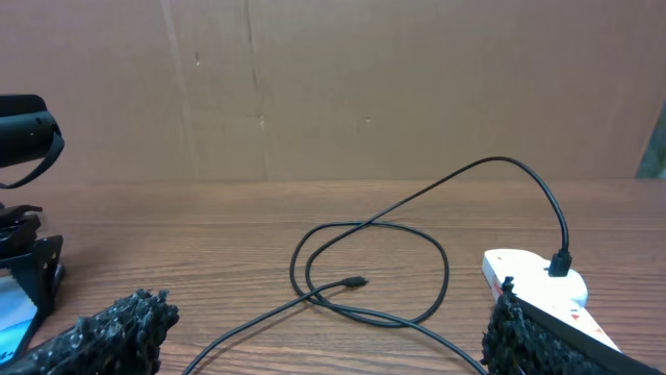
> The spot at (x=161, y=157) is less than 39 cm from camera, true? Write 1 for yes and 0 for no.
0
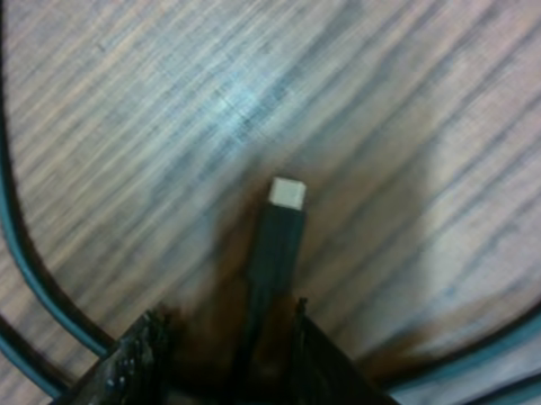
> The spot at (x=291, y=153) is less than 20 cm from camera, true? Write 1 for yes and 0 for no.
1
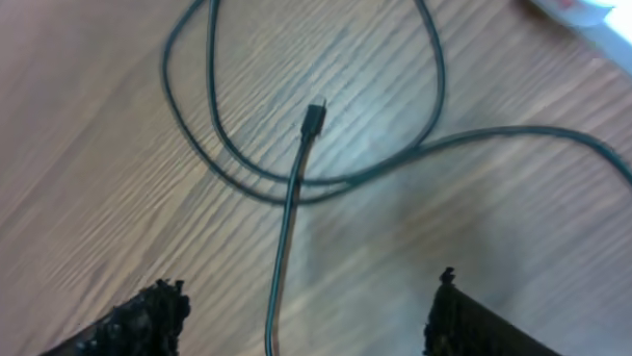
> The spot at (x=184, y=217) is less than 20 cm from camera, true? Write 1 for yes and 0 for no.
0
